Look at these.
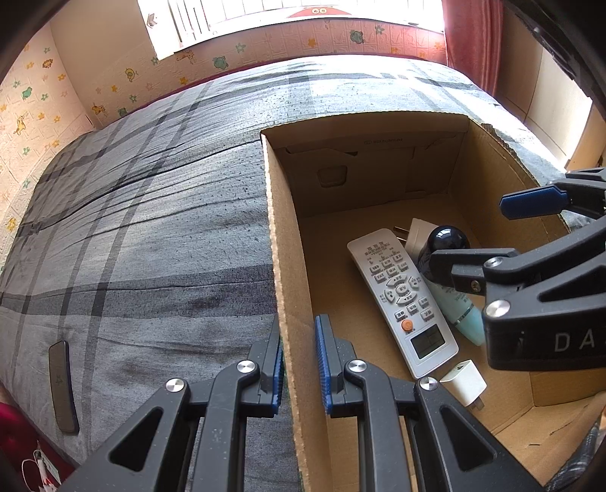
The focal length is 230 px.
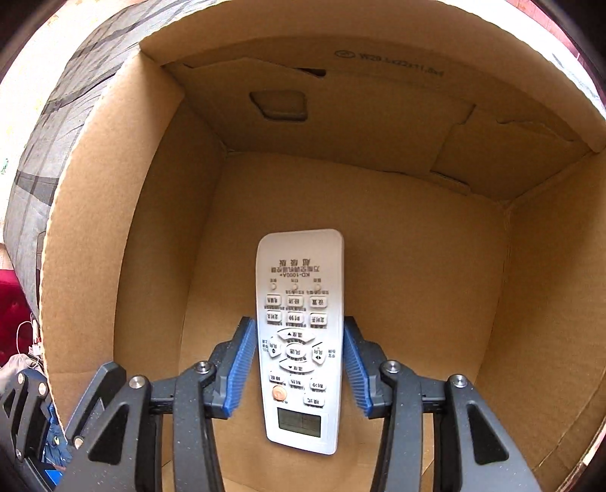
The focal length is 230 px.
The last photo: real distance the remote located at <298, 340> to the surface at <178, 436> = 3 in
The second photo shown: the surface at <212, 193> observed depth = 6 in
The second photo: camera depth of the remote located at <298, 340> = 4 in
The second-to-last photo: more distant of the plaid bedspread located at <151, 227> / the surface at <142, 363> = the plaid bedspread located at <151, 227>
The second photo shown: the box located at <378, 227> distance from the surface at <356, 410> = 5 in
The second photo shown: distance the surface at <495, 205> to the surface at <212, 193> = 8 in
